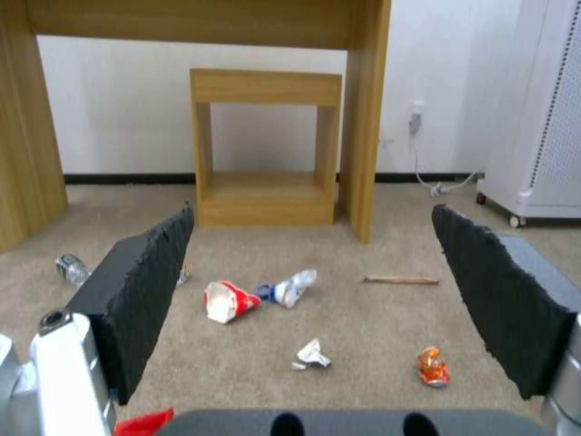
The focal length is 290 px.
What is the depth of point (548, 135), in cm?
121.9
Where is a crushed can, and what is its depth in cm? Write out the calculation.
Position in the image: (227, 301)
Opposite edges: (204, 292), (244, 313)
Apparent size = sqrt((244 - 204)**2 + (313 - 292)**2) = 45 px
Physical size ~ 12.4 cm
Distance = focal length * physical size / apparent size = 290 * 12.4 / 45 = 79.9 cm
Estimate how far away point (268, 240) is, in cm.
115.8
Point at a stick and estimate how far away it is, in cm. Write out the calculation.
Position in the image: (370, 279)
Opposite edges: (363, 279), (439, 281)
Apparent size = sqrt((439 - 363)**2 + (281 - 279)**2) = 76 px
Physical size ~ 25.8 cm
Distance = focal length * physical size / apparent size = 290 * 25.8 / 76 = 98.4 cm
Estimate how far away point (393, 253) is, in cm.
111.2
